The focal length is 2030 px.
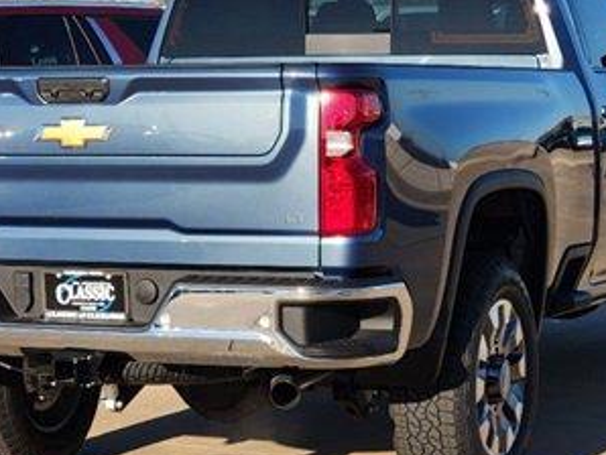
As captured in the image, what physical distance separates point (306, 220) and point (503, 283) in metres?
1.09

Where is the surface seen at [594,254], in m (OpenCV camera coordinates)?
(1.13, 0.11, 7.86)

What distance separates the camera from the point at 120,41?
14819 mm

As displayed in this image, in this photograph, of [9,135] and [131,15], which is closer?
[9,135]

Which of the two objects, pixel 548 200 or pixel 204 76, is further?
pixel 548 200

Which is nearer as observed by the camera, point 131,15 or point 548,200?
point 548,200

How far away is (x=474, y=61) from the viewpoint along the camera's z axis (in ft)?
25.8

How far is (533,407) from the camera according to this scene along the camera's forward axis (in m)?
7.18

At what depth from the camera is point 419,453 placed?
22.0ft

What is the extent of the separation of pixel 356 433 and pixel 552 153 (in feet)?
5.09

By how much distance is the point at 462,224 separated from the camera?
21.7 feet

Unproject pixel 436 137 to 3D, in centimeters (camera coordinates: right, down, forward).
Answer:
(42, -29, 642)

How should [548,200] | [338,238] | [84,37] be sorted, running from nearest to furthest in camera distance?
[338,238]
[548,200]
[84,37]

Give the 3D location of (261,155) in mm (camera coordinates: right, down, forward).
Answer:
(-124, -216, 6066)

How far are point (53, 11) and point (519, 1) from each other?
24.0 ft

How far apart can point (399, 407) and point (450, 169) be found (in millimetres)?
813

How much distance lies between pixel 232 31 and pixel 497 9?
115cm

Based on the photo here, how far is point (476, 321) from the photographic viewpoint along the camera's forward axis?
6688mm

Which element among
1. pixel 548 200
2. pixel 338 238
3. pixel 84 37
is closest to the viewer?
pixel 338 238

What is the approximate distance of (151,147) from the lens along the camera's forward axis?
622cm

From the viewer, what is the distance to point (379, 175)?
6.07 metres

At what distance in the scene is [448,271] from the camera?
6.50m

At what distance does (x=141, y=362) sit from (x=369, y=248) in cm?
95
